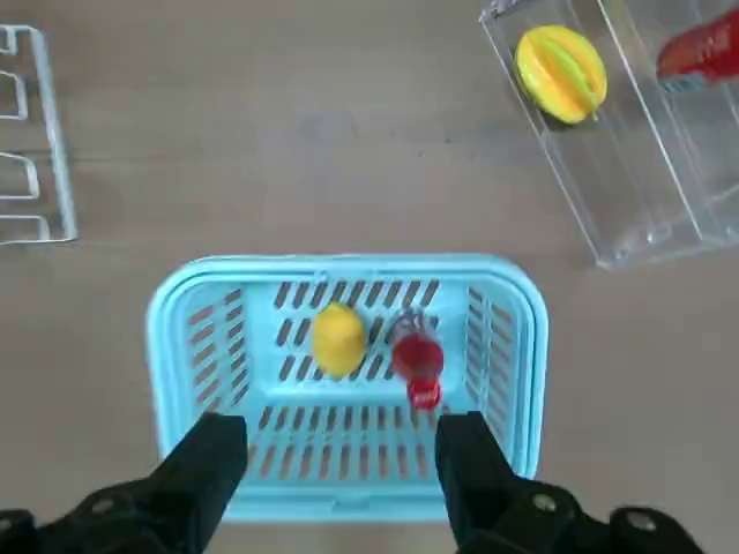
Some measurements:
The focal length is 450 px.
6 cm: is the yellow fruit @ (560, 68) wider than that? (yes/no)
yes

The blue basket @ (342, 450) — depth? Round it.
I'd say 46 cm.

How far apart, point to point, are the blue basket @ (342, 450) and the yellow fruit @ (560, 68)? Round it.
Around 44 cm, point to point.

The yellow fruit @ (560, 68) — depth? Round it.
43 cm.

